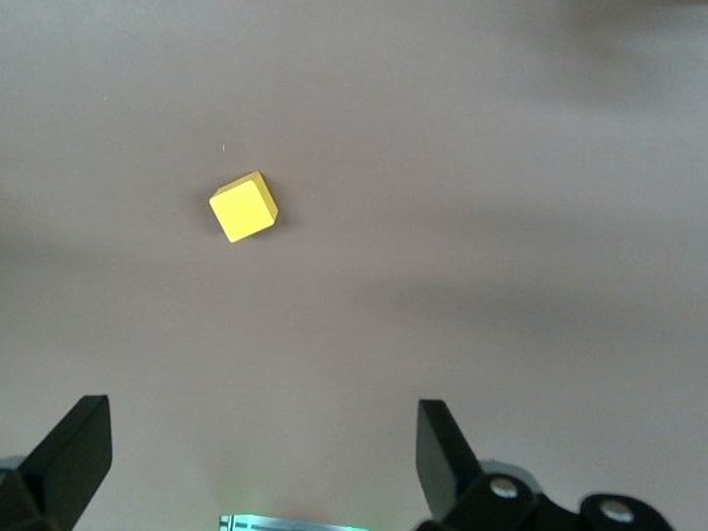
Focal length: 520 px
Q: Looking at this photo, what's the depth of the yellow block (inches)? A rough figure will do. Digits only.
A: 20
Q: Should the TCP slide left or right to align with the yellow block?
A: left
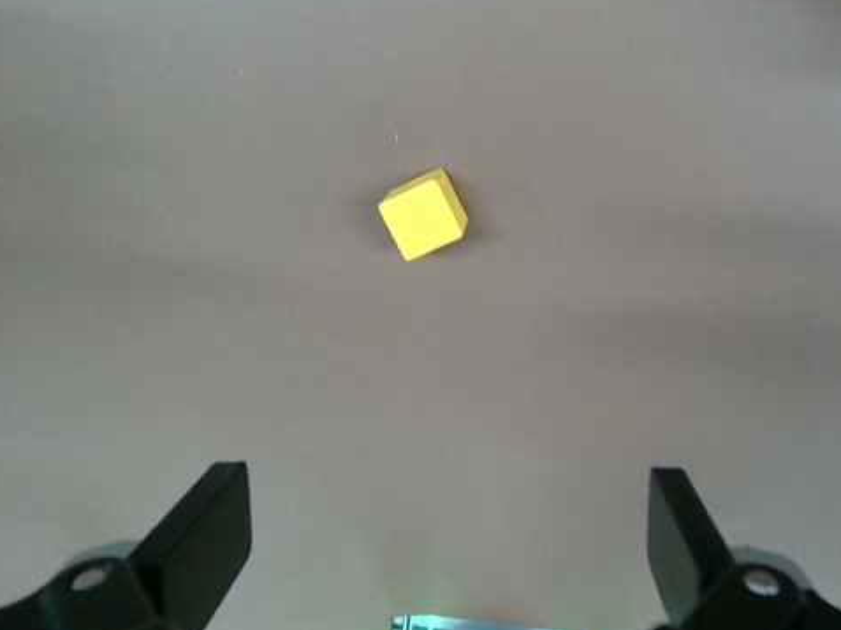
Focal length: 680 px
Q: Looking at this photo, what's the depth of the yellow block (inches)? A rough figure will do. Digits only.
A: 20
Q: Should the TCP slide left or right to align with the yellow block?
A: left
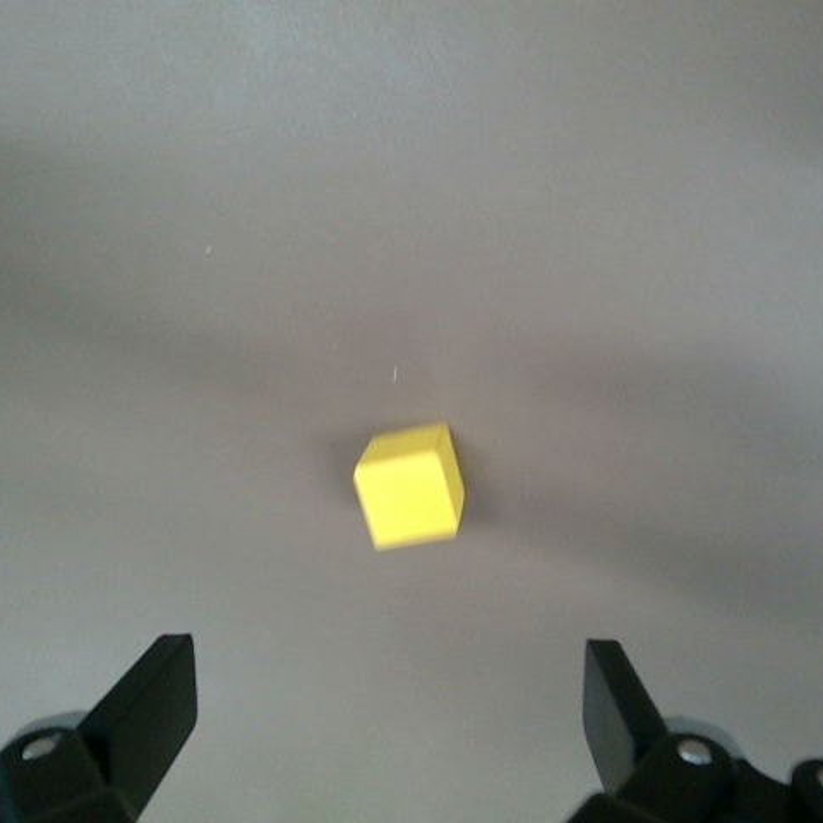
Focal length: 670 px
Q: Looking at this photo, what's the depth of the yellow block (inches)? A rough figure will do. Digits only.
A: 14
